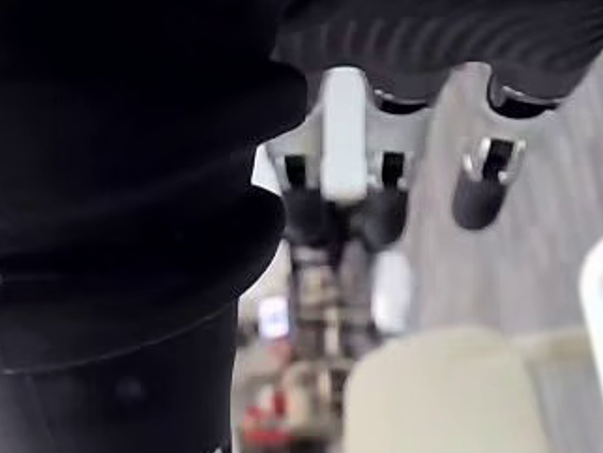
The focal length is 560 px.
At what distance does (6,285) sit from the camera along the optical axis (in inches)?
2.15

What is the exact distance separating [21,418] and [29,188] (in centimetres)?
2.6

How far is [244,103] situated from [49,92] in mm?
17

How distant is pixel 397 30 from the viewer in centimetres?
8.7

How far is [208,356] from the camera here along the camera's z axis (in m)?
0.069

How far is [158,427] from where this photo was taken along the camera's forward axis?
6.7cm

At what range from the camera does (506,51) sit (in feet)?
0.313

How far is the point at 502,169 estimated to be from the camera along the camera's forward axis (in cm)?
16.0

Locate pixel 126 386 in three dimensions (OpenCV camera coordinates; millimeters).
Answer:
(-19, 18, 63)

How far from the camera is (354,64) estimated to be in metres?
0.098

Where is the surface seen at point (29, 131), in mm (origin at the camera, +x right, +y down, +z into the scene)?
(-21, -7, 49)

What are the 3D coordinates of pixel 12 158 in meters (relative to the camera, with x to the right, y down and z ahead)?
(-0.023, -0.005, 0.049)

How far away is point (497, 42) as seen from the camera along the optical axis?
0.303ft

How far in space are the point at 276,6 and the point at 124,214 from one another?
0.026 meters

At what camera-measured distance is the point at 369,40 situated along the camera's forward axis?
0.089 m

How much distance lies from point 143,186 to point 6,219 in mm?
11
